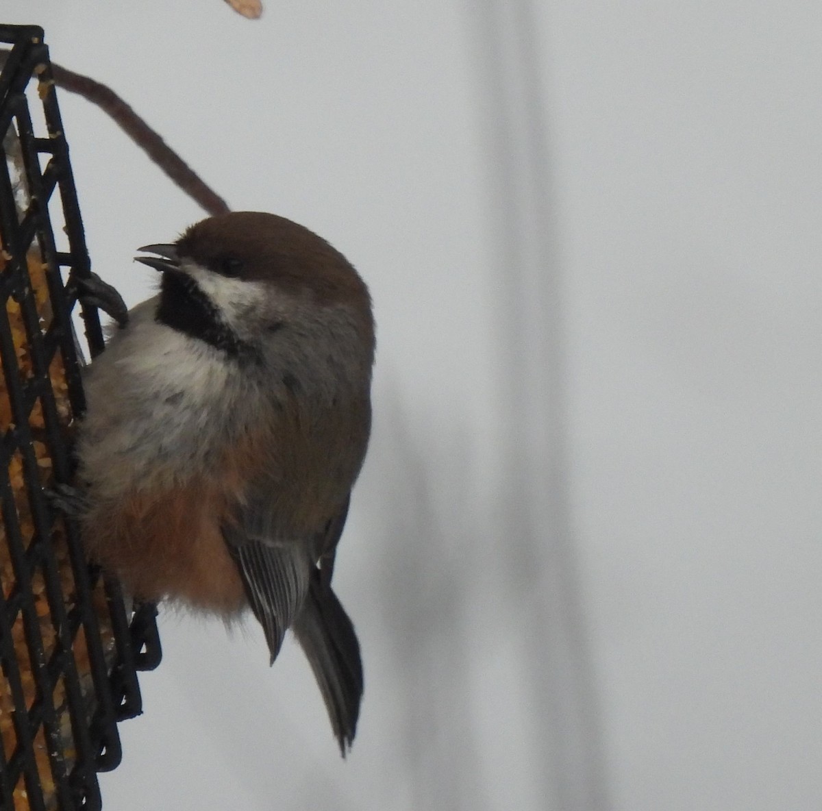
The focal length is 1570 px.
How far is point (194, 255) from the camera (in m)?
0.338
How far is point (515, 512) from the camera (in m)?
0.455
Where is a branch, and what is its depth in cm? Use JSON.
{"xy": [140, 136], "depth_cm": 32.5}
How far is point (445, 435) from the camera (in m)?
0.448
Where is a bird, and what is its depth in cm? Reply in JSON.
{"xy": [235, 437], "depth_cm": 33.8}
